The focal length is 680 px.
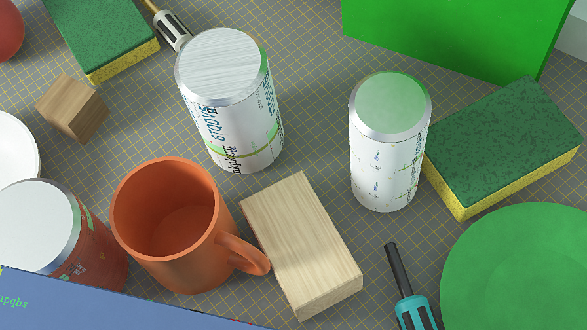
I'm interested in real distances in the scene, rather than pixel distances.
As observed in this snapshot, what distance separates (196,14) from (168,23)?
1.49 inches

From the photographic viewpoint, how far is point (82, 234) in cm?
45.1

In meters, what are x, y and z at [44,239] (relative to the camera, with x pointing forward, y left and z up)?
(0.443, 0.162, -0.048)

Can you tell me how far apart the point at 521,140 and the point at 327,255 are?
173 millimetres

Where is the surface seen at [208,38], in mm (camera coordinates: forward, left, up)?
(482, 60, 89)

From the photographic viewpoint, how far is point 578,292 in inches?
19.77

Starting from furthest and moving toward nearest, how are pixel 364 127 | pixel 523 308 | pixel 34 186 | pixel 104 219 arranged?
pixel 104 219 → pixel 523 308 → pixel 34 186 → pixel 364 127

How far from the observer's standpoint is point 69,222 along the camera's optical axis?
446 mm

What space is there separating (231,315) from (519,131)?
0.856ft

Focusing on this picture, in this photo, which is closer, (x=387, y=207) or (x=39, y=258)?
(x=39, y=258)

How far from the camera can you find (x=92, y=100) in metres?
0.576

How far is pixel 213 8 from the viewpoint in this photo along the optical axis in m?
0.645

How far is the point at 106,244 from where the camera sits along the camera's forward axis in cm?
49.4

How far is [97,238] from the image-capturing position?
47.8cm

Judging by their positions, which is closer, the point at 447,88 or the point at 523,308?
the point at 523,308

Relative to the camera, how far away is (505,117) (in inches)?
20.77

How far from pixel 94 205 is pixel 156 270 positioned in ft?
0.417
